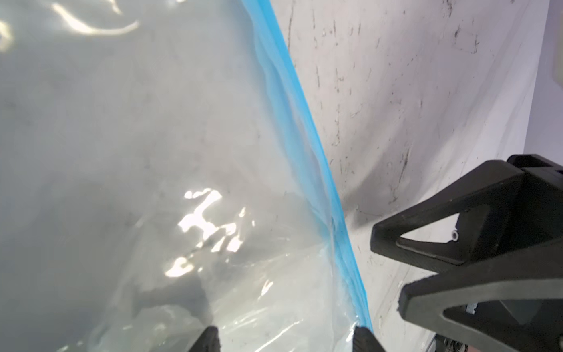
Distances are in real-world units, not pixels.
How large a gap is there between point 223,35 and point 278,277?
9.0 centimetres

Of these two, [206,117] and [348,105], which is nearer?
[206,117]

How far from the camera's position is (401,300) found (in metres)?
0.109

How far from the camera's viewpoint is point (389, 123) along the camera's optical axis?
0.509 feet

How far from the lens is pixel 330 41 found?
0.113 m

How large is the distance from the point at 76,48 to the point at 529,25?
1.499 feet

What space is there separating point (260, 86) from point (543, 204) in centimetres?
14.0

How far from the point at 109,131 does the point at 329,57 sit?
0.085 meters

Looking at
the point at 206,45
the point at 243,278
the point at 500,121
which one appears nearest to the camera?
the point at 206,45

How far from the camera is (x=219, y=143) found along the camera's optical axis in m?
0.089

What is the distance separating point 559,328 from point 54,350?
175 mm

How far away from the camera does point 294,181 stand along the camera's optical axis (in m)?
0.114

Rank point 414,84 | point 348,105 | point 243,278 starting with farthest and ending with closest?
point 414,84
point 348,105
point 243,278

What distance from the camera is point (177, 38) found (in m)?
0.076

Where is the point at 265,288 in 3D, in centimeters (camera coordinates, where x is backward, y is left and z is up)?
(-11.4, 0.7, -4.5)

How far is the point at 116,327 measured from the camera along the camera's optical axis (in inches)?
3.09

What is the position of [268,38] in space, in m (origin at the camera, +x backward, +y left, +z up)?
(-0.094, 0.004, 0.043)

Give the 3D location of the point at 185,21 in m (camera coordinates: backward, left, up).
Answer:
(-0.077, 0.026, 0.039)

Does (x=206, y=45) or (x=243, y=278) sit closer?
(x=206, y=45)

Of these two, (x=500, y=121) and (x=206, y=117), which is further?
(x=500, y=121)

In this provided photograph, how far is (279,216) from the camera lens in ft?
0.367

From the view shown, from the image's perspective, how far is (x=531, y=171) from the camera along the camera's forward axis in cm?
13.1

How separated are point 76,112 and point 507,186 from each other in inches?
6.88
